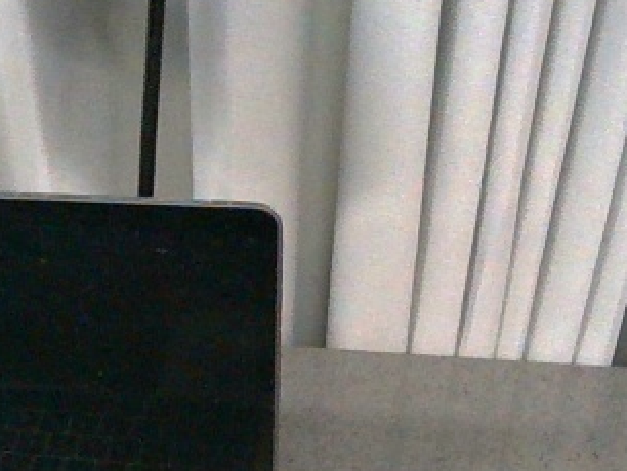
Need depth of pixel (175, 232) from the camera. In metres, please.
Estimated at 0.302 m.
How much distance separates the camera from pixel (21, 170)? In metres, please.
The camera is 0.593 m from pixel (21, 170).
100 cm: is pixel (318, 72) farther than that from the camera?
Nope
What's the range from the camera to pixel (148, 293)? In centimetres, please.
Close to 31.7 cm.
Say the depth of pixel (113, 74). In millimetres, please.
Depth: 564 mm.
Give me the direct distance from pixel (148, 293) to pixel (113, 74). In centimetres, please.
Looks like 28.9 cm.
